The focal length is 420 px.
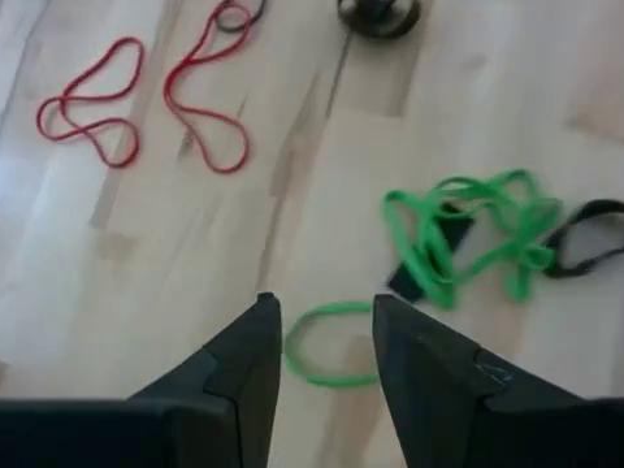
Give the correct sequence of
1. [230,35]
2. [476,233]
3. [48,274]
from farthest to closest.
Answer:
[230,35], [48,274], [476,233]

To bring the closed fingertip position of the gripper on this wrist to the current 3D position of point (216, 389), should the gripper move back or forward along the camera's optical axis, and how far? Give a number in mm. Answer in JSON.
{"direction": "back", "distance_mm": 51}

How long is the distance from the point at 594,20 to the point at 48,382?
1.274 feet

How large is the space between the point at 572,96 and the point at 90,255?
30.2 cm

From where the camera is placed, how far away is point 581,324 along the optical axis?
0.222m

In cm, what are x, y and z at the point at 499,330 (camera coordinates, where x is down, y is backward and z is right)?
(5.1, -22.5, 9.8)

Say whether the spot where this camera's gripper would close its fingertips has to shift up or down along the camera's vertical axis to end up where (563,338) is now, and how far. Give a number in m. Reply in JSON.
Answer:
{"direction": "down", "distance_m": 0.034}

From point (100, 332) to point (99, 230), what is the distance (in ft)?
0.207

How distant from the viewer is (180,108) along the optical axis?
269 millimetres

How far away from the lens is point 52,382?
0.243m

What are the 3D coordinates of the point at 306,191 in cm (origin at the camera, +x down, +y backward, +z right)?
(-2.5, -25.1, -0.4)

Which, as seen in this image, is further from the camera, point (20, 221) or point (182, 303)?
point (20, 221)

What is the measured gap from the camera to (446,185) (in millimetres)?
240

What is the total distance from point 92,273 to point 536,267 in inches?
9.94

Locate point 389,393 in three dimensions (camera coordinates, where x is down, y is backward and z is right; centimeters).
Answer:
(3.5, -9.3, 1.7)

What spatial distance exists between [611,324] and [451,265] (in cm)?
8.7

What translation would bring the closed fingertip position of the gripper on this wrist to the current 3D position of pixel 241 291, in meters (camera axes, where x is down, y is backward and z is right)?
(0.014, -0.133, -0.046)

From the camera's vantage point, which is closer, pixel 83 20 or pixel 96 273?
pixel 96 273

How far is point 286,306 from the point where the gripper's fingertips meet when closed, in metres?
0.132

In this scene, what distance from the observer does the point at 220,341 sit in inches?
3.00

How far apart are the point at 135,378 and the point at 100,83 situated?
0.197 meters

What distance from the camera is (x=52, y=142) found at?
0.904 ft

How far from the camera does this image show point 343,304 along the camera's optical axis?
0.234 m

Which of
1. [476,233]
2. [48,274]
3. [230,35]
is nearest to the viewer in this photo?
[476,233]

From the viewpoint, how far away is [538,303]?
0.740 ft

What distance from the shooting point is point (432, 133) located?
0.250 metres

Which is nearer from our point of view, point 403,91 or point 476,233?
point 476,233
